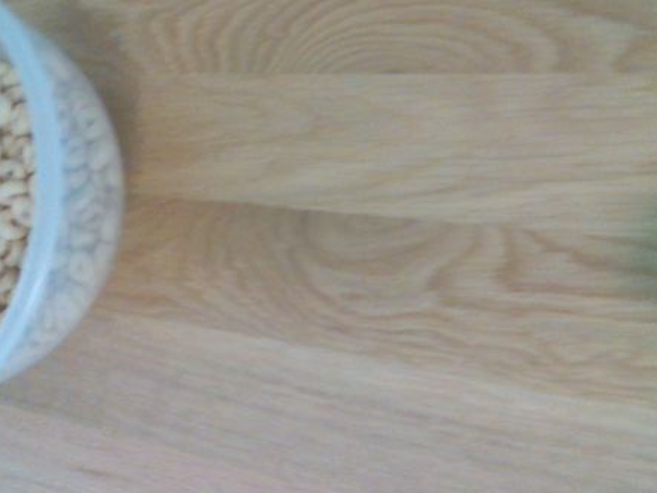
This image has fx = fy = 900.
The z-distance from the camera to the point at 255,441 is thirty-five centimetres.
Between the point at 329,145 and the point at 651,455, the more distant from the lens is the point at 329,145.
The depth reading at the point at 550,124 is twenty-nine centimetres.
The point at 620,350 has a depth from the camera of twenty-nine centimetres.
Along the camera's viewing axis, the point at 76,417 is forty centimetres out.
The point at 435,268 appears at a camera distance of thirty-two centimetres.
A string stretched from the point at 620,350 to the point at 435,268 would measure six centimetres.
